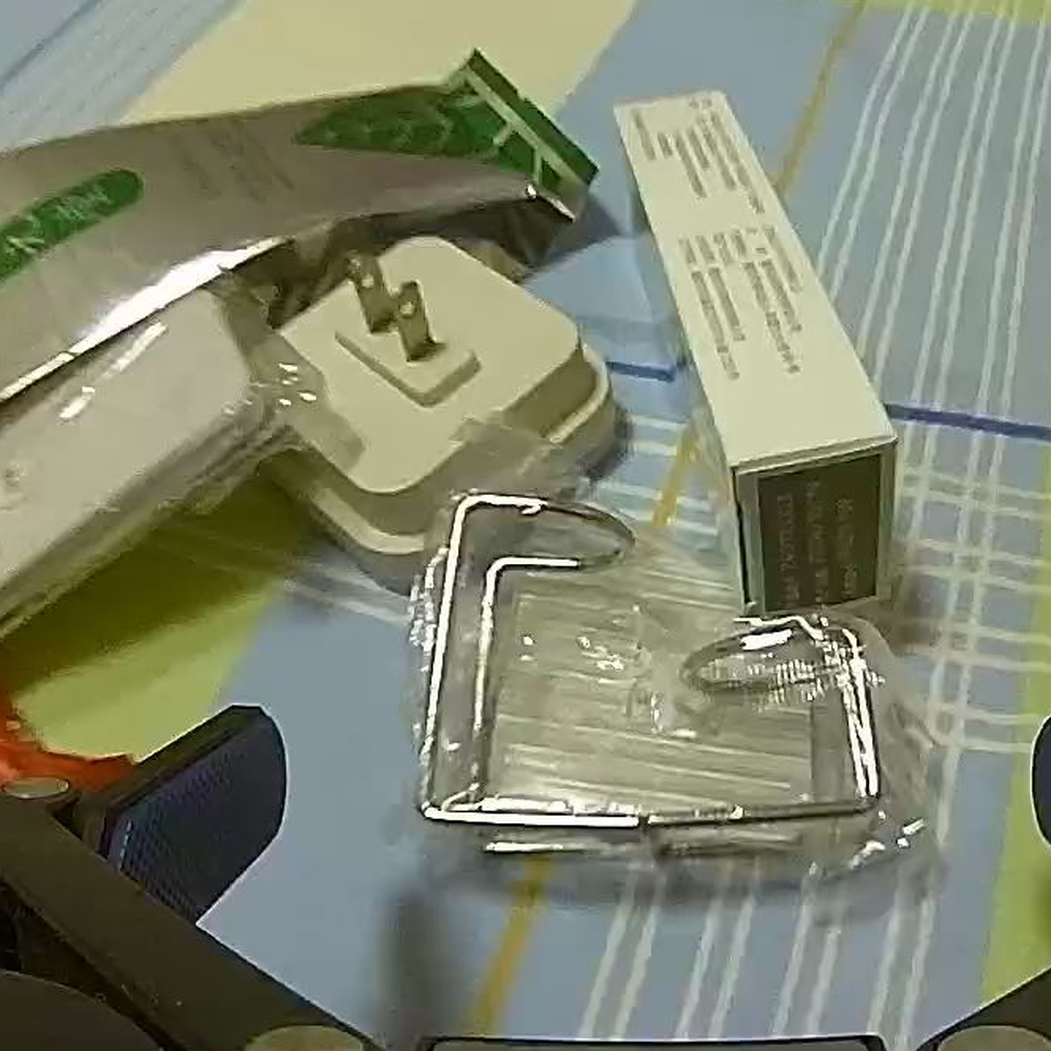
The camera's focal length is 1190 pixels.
[INFO] the small carton at column 787, row 411 measured width: 0.026 metres.
[INFO] farther object (the white charger | the small carton at column 787, row 411): The white charger.
